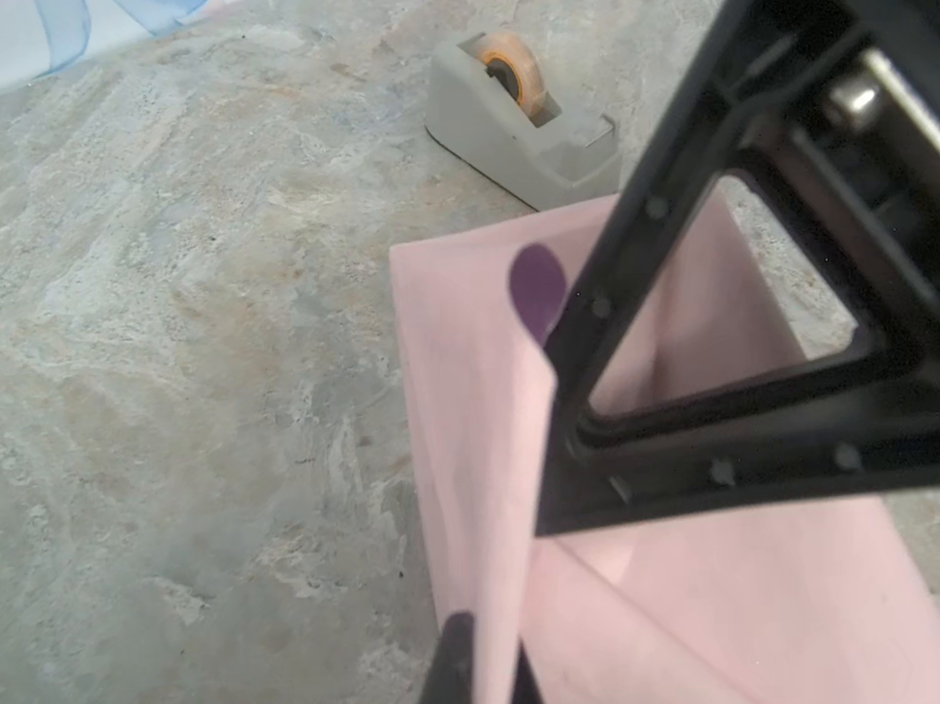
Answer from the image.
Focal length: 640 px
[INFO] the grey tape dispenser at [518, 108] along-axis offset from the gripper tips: 280 mm
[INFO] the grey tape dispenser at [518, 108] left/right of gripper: Right
